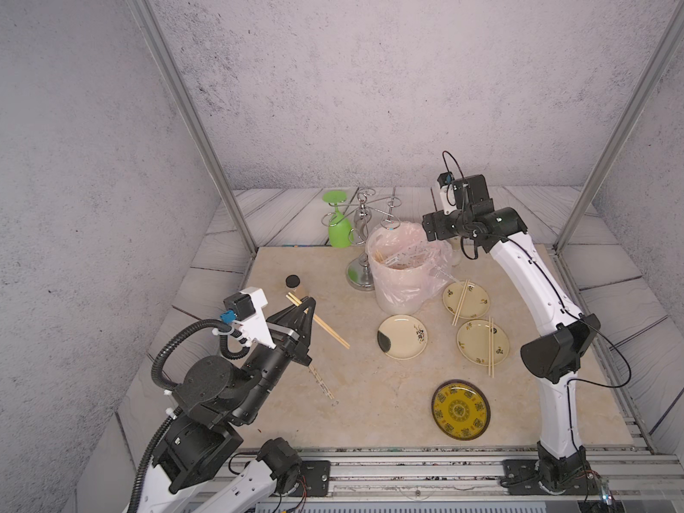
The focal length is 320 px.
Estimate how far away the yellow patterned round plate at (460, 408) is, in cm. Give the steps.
Actual span ≈ 14.8 cm
Opposite edges: (441, 428), (480, 389)
Span in the image = √((480 − 441)² + (428 − 389)²) = 55 px
Distance from the camera = focal length × actual span ÷ span in the image = 320 × 14.8 ÷ 55 = 86.1 cm
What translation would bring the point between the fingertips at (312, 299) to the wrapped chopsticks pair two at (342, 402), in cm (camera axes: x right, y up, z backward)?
0.7, -30.2, -30.9
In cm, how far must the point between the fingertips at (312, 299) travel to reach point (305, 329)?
5.3
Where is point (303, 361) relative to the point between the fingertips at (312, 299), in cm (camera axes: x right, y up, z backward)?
0.1, -9.0, 6.3
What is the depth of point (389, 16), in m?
0.739
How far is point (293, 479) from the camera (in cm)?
66.8
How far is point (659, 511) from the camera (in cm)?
70.9
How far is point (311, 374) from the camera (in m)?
0.913
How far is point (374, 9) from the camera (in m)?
0.728
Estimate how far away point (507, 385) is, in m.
0.890
